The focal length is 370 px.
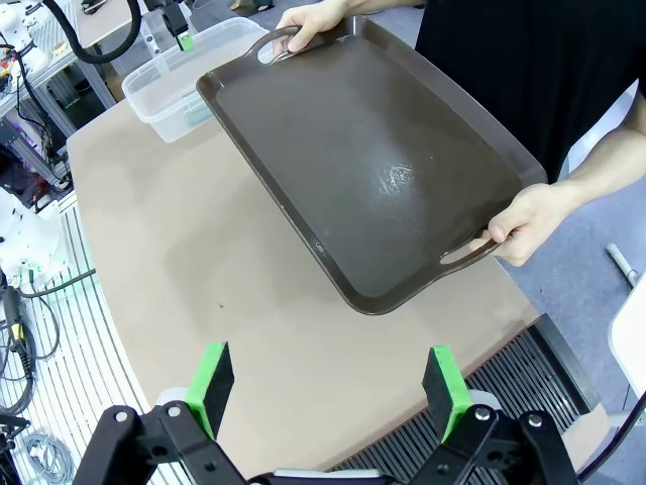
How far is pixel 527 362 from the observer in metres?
0.469

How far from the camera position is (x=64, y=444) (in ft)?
1.883

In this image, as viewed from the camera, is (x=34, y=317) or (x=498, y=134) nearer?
(x=498, y=134)

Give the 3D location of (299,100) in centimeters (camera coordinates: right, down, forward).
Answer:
(-3.4, -20.6, 47.5)

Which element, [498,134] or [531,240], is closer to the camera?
[531,240]

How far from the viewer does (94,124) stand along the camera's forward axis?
75.2 cm

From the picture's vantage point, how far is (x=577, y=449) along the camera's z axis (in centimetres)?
41.8

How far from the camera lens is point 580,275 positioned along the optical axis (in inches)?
55.25

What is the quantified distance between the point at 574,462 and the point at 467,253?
0.415 metres

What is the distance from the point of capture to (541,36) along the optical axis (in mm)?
374

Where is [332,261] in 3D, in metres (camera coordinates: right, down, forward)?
(0.010, 0.012, 0.393)

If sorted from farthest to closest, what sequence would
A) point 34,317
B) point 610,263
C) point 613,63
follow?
1. point 610,263
2. point 34,317
3. point 613,63

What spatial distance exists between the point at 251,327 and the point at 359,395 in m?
0.190

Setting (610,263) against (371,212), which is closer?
(371,212)

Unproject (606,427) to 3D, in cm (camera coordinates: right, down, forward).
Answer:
(47.5, 29.9, 42.5)

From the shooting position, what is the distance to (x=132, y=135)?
717 mm

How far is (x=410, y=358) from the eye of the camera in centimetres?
50.8

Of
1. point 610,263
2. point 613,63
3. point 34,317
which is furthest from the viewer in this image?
point 610,263

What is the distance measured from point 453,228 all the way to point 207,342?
39.1 cm

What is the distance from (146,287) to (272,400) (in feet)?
0.937

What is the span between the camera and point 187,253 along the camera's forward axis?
59.3 cm

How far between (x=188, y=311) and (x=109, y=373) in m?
0.293

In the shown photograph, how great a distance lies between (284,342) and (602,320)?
5.122 ft
